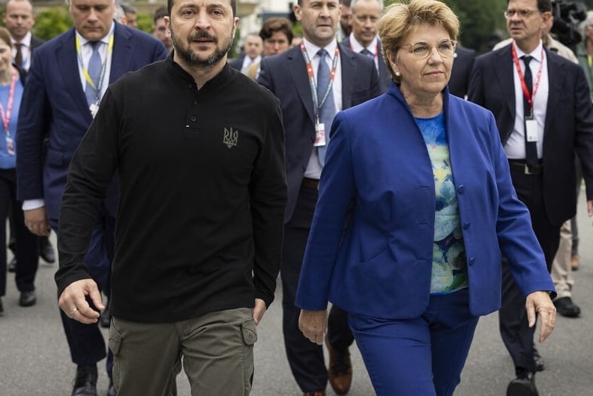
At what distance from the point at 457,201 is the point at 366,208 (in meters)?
0.33

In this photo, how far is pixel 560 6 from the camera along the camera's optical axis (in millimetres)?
8705

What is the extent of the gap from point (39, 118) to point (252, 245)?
2010 millimetres

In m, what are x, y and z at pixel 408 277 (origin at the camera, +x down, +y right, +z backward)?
(0.28, 0.40, -3.66)

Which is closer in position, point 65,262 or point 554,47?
point 65,262

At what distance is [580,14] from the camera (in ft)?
29.0

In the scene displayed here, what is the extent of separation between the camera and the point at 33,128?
17.4 ft

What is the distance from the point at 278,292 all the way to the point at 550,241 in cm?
346

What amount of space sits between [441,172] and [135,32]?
7.53 ft

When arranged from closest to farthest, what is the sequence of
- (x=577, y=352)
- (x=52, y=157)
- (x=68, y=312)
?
(x=68, y=312) < (x=52, y=157) < (x=577, y=352)

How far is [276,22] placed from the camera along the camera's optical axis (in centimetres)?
1009

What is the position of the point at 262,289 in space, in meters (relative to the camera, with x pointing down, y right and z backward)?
(0.34, -0.13, -3.85)

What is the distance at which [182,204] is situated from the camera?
11.8 feet

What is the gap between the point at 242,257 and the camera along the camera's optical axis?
3.73m

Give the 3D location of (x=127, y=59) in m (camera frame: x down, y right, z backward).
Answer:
(-0.72, -0.88, -5.35)

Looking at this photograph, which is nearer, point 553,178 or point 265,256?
point 265,256

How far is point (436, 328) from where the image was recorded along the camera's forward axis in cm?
383

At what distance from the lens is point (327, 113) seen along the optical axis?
18.4 feet

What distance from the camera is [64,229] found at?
3614 millimetres

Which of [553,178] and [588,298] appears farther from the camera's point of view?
[588,298]

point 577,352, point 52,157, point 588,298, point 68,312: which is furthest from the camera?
point 588,298

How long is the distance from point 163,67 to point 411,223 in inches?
41.5

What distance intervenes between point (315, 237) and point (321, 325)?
0.35 meters
